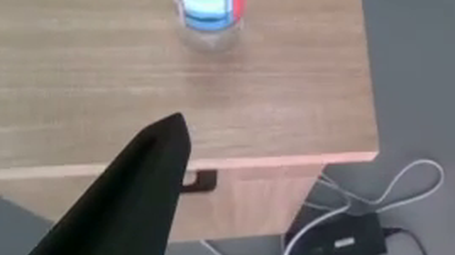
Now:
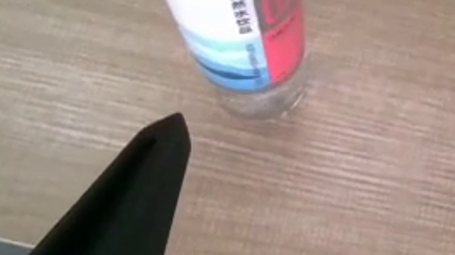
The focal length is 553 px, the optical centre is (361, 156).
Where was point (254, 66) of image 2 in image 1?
[225, 10]
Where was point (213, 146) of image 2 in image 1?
[194, 76]
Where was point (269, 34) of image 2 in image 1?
out of view
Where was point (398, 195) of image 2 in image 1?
[318, 79]
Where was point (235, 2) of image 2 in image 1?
out of view
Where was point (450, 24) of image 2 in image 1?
out of view
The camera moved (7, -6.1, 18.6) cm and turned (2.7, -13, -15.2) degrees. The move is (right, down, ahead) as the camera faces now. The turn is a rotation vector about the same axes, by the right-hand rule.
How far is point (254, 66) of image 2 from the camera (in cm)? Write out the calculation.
Same point in image 1: (225, 10)
Lens distortion: small
Corrected for the turn = (225, 10) rotated by (-2.7, 13, 15.2) degrees = (390, 27)
Disparity in x = 390 - 254 = 136 px
Pixels from centre = 390 - 361 = 29 px
Depth = (focal length * move right - pixels from centre * move ahead) / disparity = (553 * 7 - 29 * 18.6) / 136 = (3871 - 539.4) / 136 = 3331.6 / 136 = 24.5 cm
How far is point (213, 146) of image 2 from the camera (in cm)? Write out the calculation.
Same point in image 1: (194, 76)
Lens distortion: small
Corrected for the turn = (194, 76) rotated by (-2.7, 13, 15.2) degrees = (345, 82)
Disparity in x = 345 - 213 = 132 px
Pixels from centre = 345 - 361 = -16 px
Depth = (focal length * move right - pixels from centre * move ahead) / disparity = (553 * 7 - (-16) * 18.6) / 132 = (3871 - (-297.6)) / 132 = 4168.6 / 132 = 31.6 cm
